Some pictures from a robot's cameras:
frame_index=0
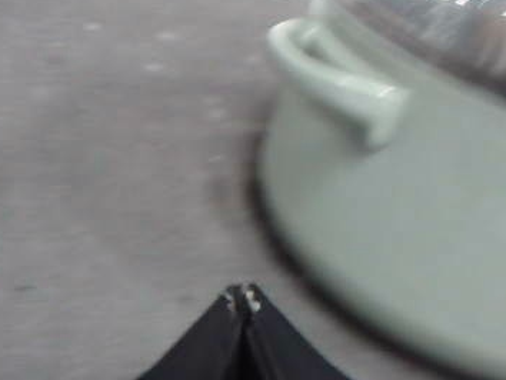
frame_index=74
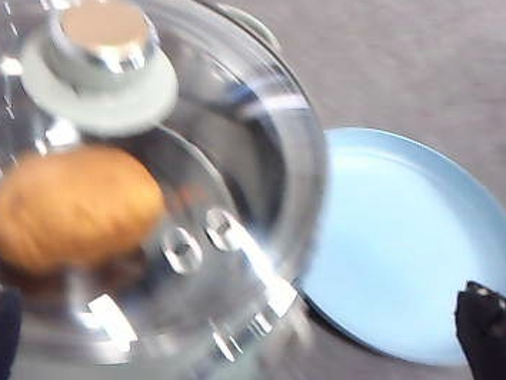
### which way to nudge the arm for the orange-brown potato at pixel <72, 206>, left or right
left

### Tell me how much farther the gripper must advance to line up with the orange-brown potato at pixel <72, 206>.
around 191mm

